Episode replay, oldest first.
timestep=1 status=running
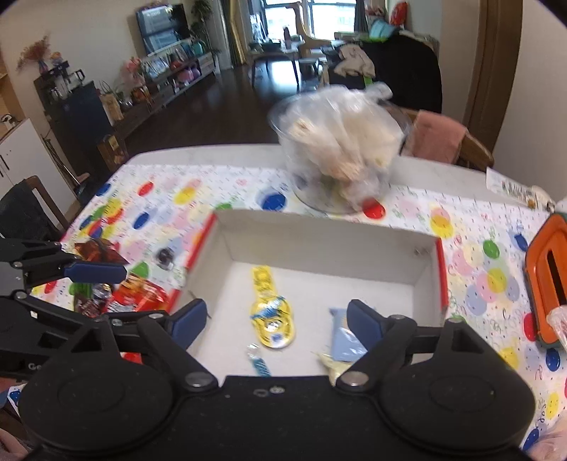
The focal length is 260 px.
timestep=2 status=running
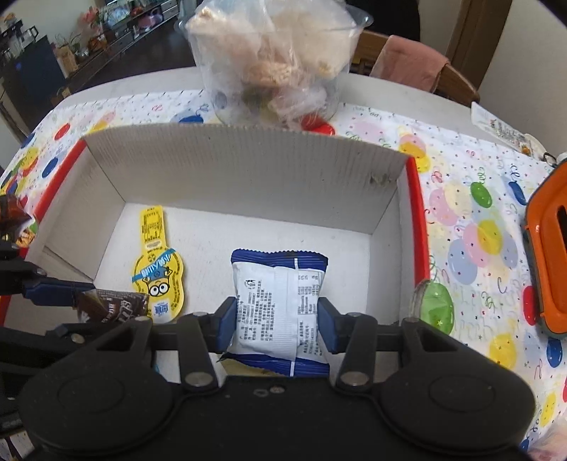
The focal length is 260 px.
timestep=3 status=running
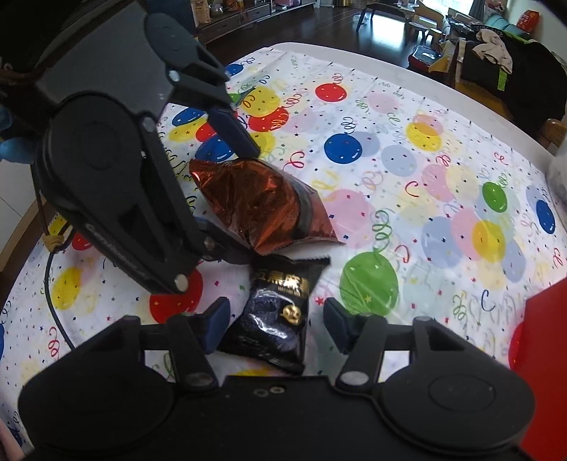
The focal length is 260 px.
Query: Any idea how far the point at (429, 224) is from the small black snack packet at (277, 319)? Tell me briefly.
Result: That's roughly 158 millimetres.
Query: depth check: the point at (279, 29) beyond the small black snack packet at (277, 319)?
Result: yes
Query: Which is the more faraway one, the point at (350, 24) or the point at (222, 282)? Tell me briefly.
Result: That's the point at (350, 24).
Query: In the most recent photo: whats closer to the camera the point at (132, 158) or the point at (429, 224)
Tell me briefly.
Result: The point at (132, 158), I think.
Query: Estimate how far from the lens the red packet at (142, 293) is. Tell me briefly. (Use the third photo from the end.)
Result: It's about 352 millimetres away.
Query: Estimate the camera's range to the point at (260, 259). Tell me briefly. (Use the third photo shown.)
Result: 168 millimetres, roughly.
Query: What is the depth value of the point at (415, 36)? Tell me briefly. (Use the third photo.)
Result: It's 2325 millimetres away.
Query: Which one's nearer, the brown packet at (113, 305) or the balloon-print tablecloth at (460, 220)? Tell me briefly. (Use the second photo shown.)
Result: The brown packet, I think.
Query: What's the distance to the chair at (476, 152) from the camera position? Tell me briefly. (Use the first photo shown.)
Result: That's 544 millimetres.
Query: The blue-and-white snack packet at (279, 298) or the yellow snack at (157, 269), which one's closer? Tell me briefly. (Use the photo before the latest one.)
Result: The blue-and-white snack packet, by the look of it.
